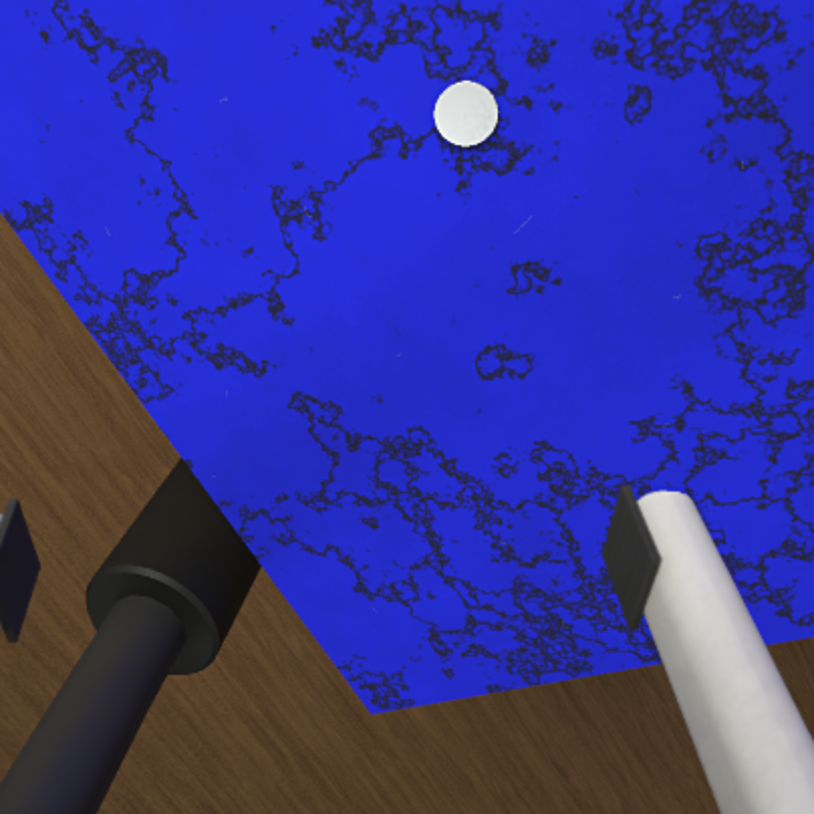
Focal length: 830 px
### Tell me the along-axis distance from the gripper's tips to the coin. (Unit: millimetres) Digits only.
223

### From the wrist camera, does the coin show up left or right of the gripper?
right

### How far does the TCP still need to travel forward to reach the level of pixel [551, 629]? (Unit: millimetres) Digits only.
170

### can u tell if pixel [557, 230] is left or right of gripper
right

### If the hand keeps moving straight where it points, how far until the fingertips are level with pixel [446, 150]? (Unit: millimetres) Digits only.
225

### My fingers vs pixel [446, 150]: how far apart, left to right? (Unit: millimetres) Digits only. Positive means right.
+55

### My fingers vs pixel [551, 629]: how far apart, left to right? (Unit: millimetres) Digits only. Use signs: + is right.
+125

